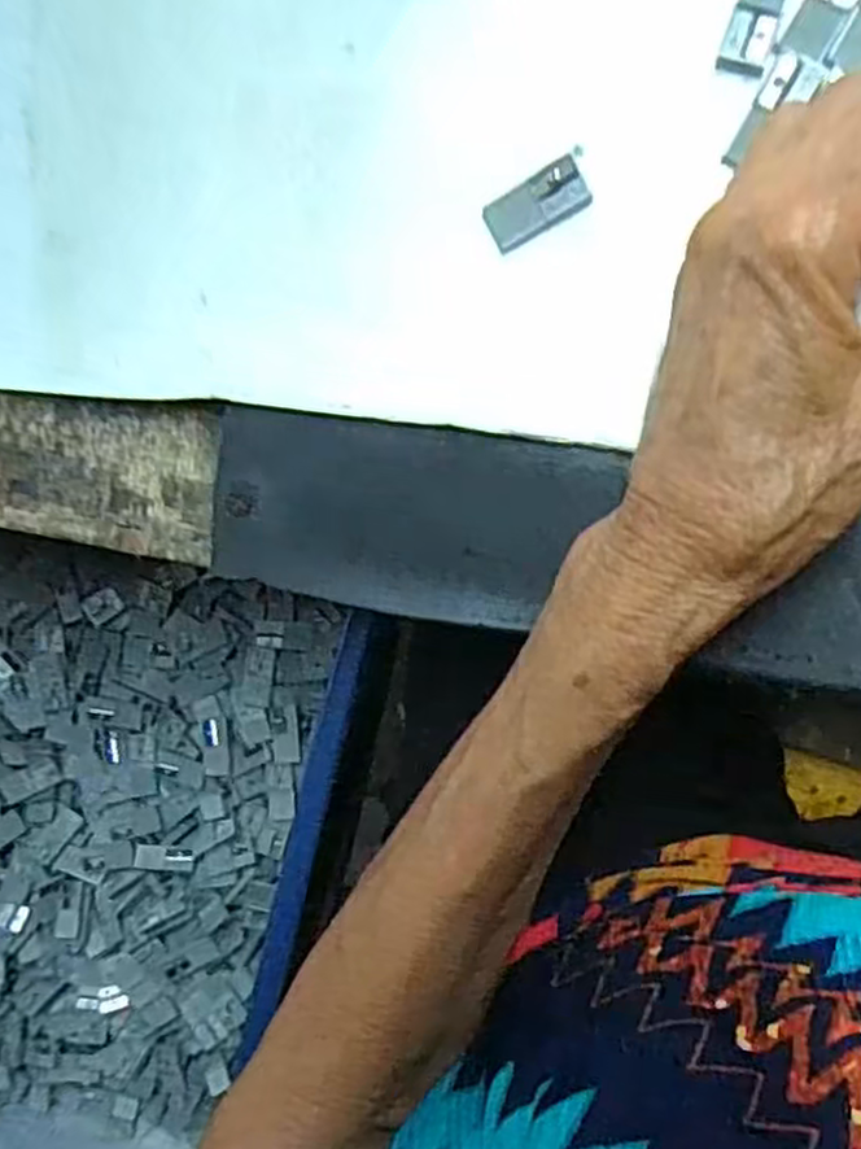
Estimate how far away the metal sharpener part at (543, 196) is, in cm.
25.0
